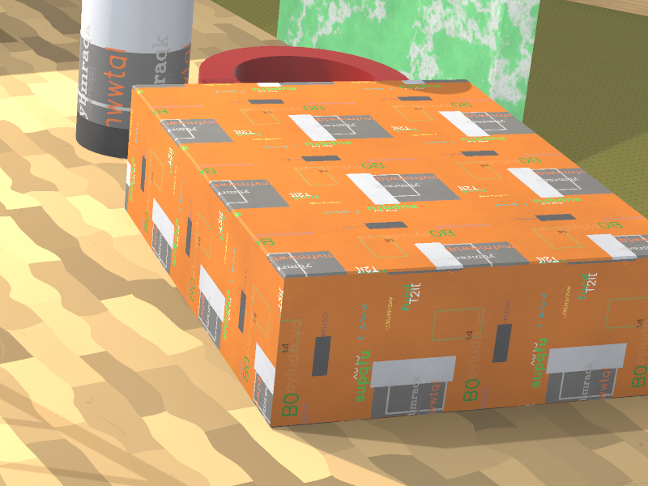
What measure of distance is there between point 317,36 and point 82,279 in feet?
7.665

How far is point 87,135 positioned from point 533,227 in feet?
0.924

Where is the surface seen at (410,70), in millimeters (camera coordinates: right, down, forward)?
(133, -265, 2849)

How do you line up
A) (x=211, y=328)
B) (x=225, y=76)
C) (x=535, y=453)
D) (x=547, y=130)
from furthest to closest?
(x=547, y=130) > (x=225, y=76) > (x=211, y=328) > (x=535, y=453)

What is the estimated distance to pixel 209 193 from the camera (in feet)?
2.329

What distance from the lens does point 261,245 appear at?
2.153 feet

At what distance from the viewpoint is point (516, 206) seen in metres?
0.717

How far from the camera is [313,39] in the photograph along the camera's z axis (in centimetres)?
307.6

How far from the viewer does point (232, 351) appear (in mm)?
691

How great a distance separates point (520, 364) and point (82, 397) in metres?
0.160

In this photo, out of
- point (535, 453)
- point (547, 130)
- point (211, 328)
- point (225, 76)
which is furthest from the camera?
point (547, 130)

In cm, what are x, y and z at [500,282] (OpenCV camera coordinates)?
(6.3, 1.4, 66.5)

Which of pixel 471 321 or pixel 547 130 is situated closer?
pixel 471 321

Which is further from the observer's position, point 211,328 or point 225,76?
point 225,76

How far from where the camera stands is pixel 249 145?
751 mm

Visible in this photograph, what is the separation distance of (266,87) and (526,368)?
0.208 metres

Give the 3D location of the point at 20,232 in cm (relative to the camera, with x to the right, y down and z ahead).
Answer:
(-13.0, -0.4, 79.6)

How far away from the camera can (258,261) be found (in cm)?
65.8

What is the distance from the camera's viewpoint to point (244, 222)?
674 mm

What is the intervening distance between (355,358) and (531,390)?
75 millimetres

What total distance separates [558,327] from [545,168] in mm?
100

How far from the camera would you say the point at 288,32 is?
3.142 meters

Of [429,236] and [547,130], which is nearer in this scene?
[429,236]
